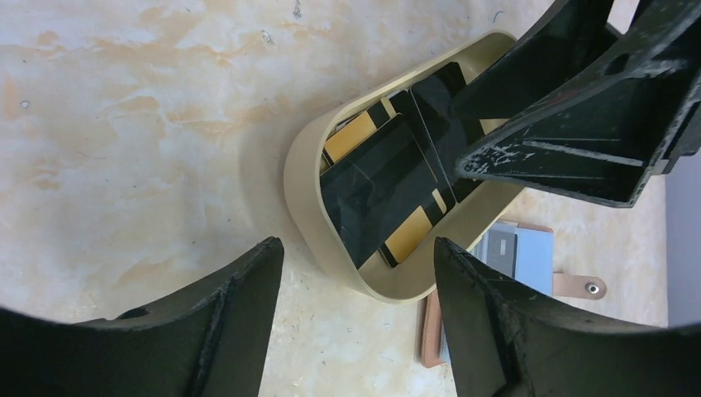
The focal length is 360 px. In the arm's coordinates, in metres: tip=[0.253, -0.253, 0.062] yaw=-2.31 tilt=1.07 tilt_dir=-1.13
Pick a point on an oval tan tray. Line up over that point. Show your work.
Oval tan tray: pixel (400, 284)
Going straight down, the gripper lands at: (337, 243)
Gap right in the image: about 0.045 m
Gap up in the image: about -0.024 m
Image right, in the arm's axes = (cos(yaw), sin(yaw)) = (cos(-2.31), sin(-2.31)) = (-0.674, -0.739)
Image up, in the arm's axes = (-sin(yaw), cos(yaw)) = (0.739, -0.674)
Move = gap right * image right + gap up * image up = 0.045 * (-0.674, -0.739) + (-0.024) * (0.739, -0.674) = (-0.048, -0.017) m
New position = tip + move = (0.253, -0.253) + (-0.048, -0.017) = (0.205, -0.270) m
Length of the move = sqrt((-0.048)^2 + (-0.017)^2) = 0.051 m
Already lined up (within 0.02 m)? 0.051 >= 0.02, so no
